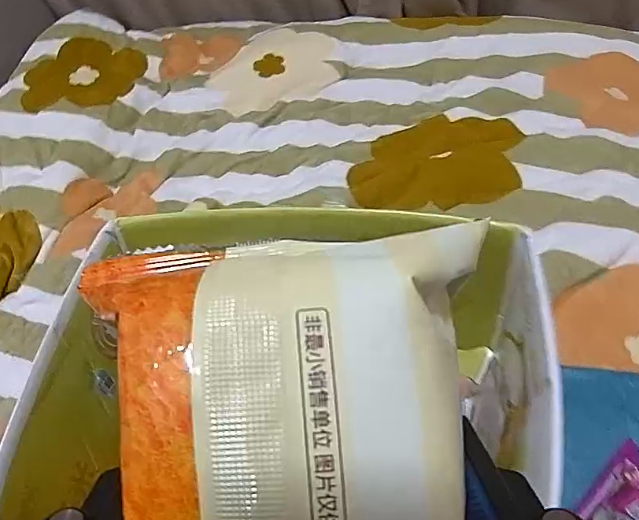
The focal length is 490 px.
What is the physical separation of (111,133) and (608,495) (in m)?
1.012

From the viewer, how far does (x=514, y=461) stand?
0.637ft

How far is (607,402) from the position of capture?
28.5cm

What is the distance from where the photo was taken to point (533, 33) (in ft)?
2.945

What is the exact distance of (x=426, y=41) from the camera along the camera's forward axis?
0.959 meters

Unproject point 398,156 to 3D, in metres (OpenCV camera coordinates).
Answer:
(0.126, -0.166, 0.752)

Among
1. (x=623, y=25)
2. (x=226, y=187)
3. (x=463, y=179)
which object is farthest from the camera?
(x=623, y=25)

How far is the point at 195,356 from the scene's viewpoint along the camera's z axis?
0.084m

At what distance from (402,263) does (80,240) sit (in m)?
0.763

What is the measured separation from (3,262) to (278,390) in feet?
2.840

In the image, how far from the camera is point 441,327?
95 millimetres

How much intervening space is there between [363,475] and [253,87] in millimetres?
964

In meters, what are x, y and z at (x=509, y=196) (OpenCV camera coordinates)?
(0.275, -0.095, 0.660)

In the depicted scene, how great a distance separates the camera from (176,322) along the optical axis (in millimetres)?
89

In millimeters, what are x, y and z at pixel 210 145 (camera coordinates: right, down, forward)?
(-203, -218, 878)

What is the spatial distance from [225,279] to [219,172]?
768 mm

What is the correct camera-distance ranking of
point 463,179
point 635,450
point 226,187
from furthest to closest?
point 226,187
point 463,179
point 635,450

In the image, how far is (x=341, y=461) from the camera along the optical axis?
0.249 feet

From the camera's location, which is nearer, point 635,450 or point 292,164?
point 635,450

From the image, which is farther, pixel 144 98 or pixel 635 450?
pixel 144 98

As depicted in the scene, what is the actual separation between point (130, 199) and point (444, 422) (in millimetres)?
815

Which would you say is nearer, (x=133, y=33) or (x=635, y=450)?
(x=635, y=450)

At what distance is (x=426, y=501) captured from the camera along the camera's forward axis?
7.4cm
